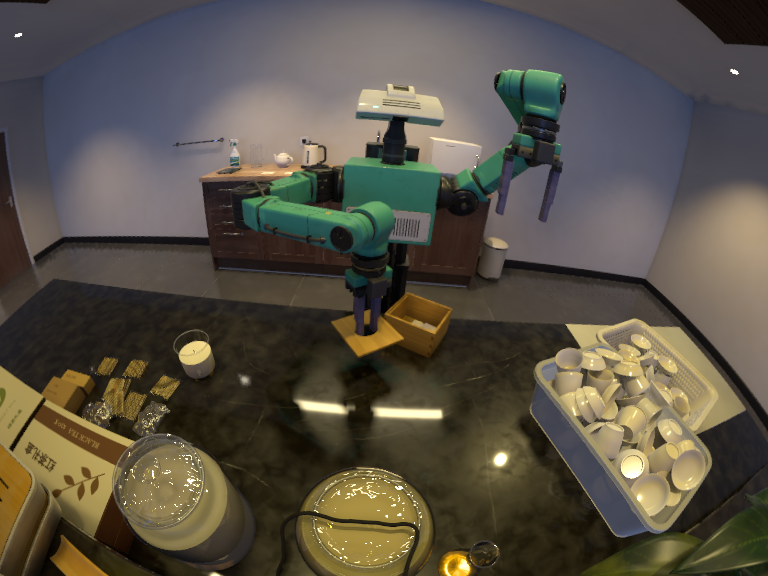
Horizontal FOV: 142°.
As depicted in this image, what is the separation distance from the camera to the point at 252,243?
251.3 cm

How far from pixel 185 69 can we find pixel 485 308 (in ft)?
12.196

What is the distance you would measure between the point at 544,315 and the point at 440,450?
2.375m

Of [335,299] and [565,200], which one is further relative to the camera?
[565,200]

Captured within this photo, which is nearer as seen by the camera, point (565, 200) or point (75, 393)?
point (75, 393)

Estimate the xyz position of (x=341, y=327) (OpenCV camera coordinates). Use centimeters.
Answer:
(-9.0, 8.4, 64.9)

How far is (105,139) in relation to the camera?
7.737 ft

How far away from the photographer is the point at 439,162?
7.787ft

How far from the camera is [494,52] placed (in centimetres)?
211.3

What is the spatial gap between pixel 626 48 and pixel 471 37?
1653 millimetres

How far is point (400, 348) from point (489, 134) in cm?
256.8

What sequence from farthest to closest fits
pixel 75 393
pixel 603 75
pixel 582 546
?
pixel 603 75, pixel 75 393, pixel 582 546

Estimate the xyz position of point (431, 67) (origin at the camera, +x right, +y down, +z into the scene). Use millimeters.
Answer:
(418, -1942, 2232)

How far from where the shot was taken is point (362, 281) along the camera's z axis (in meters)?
0.551

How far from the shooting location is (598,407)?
0.446 metres

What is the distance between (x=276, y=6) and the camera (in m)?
1.873

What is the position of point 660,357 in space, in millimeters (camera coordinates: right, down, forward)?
(806, 202, 633)

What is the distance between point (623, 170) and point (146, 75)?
5.350m

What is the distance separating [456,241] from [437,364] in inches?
76.40

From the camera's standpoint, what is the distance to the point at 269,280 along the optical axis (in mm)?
2594

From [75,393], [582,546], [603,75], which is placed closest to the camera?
[582,546]

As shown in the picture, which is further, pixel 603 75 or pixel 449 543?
pixel 603 75

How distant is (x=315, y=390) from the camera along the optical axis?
604 millimetres
